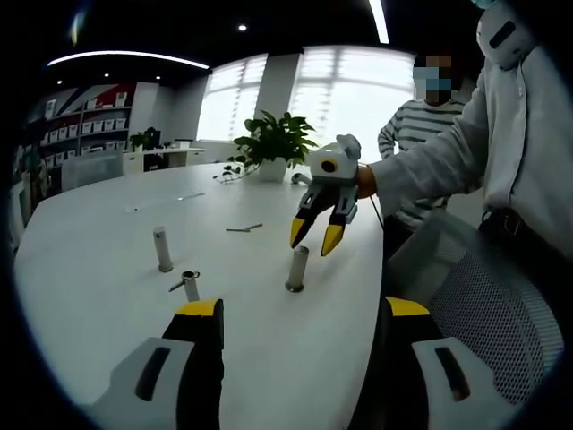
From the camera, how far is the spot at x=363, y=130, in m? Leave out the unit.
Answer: 2.190
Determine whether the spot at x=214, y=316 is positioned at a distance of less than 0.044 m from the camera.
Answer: no
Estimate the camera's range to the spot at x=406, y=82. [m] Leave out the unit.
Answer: 1.735
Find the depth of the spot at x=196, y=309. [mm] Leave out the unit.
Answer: 84
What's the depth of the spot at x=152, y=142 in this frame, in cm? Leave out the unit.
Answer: 246.5
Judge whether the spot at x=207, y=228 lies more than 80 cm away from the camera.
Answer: no
